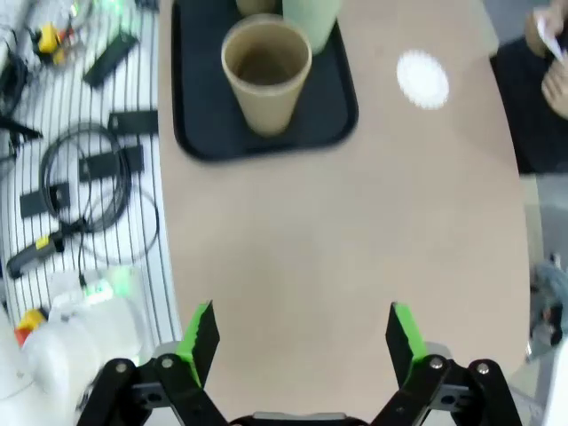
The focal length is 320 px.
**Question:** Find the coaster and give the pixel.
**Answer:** (422, 79)

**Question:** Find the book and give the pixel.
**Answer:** I can't find the book in this picture.

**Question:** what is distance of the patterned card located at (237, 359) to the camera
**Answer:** I don't see the patterned card anywhere in the frame.

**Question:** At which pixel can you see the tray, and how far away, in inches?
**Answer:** (203, 115), 17.1 inches

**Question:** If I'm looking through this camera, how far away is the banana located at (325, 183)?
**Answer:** I can't answer that: there isn't a banana in the photo.

